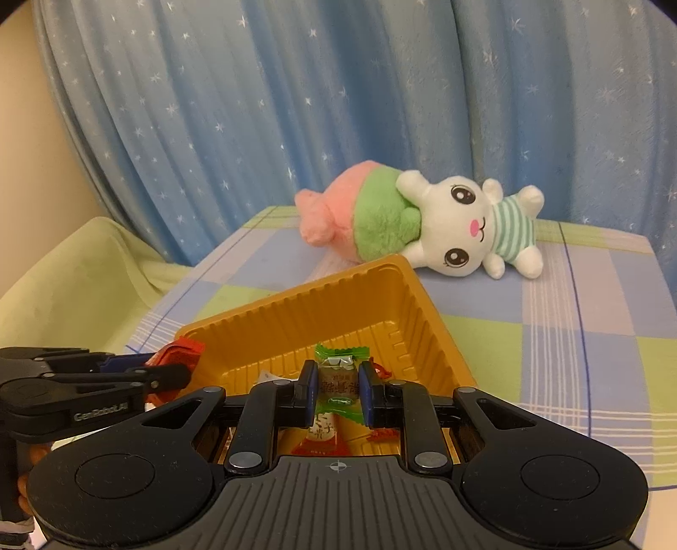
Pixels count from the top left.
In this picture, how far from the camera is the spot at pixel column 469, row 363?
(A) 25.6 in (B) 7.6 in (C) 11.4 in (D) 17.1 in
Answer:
(C)
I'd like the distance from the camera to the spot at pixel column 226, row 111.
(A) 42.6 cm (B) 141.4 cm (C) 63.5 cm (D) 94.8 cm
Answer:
(C)
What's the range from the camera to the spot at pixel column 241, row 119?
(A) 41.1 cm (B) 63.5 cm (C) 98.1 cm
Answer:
(B)
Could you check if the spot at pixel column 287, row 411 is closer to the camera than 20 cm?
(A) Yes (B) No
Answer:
(A)
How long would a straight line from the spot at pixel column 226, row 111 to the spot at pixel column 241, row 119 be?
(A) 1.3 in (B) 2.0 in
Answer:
(B)
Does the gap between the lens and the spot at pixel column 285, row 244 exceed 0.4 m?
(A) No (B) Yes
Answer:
(B)
